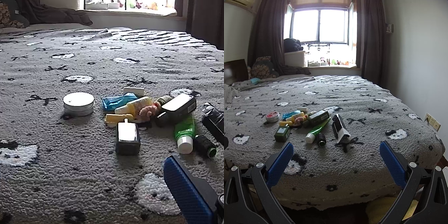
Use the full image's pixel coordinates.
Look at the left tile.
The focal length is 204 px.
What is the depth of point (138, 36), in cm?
121.7
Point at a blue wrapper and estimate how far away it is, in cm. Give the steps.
Pixel: (116, 101)
Opposite edges: (102, 105), (135, 99)
Size in the image = √((135 - 102)² + (105 - 99)²) = 34 px
Physical size ≈ 7.5 cm
Distance = focal length · physical size / size in the image = 204 · 7.5 / 34 = 45.0 cm
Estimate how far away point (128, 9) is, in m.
1.924
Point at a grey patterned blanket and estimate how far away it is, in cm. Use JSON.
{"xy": [23, 119], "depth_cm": 42.6}
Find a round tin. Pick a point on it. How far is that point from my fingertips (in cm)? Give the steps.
Where the fingertips would meet: pixel (82, 153), depth ≈ 13.1 cm
Round tin: pixel (78, 104), depth ≈ 42.9 cm
Ahead = object depth - fingertip depth = 42.9 - 13.1 = 29.8 cm
Right of the fingertips ≈ -0.8 cm
Down from the fingertips ≈ -2.7 cm
Distance = √(ahead² + right² + down²) = √(29.8² + (-0.8)² + (-2.7)²) = 29.9 cm
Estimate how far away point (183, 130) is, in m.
0.350
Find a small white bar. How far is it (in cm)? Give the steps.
Pixel: (134, 90)
Opposite edges: (122, 90), (144, 93)
Size in the image = √((144 - 122)² + (93 - 90)²) = 22 px
Physical size ≈ 5.7 cm
Distance = focal length · physical size / size in the image = 204 · 5.7 / 22 = 52.9 cm
